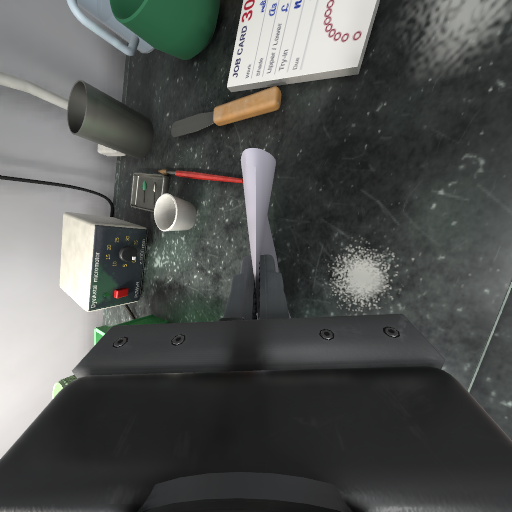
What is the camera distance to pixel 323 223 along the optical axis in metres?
0.197

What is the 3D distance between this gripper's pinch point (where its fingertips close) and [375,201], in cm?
11.5

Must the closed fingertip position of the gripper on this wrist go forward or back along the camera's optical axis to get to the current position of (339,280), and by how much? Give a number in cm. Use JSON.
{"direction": "forward", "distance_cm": 2.7}

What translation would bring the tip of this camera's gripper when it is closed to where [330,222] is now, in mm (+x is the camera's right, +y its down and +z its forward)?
(69, -40, 30)

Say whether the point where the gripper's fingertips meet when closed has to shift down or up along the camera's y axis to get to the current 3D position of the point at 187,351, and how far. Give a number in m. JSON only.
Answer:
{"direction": "down", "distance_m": 0.023}

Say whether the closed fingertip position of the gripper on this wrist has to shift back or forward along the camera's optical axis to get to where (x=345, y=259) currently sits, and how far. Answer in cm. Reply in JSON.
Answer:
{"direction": "forward", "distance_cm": 2.4}

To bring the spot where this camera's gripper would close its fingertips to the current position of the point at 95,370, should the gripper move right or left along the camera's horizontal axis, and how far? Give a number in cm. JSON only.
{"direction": "left", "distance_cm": 5.1}

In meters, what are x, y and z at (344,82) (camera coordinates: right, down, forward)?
(0.081, -0.158, 0.184)

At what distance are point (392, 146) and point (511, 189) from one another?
3.16 inches

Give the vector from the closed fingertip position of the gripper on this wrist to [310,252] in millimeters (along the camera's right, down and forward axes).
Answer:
(53, -12, 41)

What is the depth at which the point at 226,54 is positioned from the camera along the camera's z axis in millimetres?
254

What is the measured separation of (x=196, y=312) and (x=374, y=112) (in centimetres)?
30.4

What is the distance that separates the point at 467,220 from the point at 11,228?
0.597 meters

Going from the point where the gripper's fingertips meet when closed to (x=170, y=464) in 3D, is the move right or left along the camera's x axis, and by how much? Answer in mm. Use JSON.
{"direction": "left", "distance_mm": 19}

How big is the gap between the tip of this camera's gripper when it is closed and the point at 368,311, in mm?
107

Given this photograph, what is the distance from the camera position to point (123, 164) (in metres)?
0.391

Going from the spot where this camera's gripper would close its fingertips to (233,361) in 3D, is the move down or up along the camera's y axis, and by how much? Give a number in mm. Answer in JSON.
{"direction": "down", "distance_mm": 24}

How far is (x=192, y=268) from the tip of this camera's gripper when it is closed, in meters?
0.164

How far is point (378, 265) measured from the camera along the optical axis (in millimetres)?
174

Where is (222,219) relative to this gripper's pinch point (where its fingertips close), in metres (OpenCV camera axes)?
(-0.046, -0.056, 0.101)
